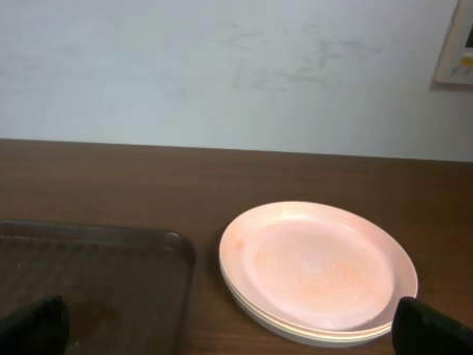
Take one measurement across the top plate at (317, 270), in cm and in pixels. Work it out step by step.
True span ≈ 18.3 cm
Edges: (222, 237), (405, 294)
Span in pixels = √((405 - 222)² + (294 - 237)²) = 192 px
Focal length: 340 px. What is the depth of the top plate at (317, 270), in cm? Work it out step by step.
Depth = focal length × true span / span in pixels = 340 × 18.3 / 192 = 32.4 cm
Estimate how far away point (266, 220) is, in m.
0.401
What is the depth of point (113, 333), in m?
0.279
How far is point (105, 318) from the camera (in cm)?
29.1
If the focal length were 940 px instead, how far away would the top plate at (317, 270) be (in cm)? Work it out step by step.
Depth = focal length × true span / span in pixels = 940 × 18.3 / 192 = 89.6 cm
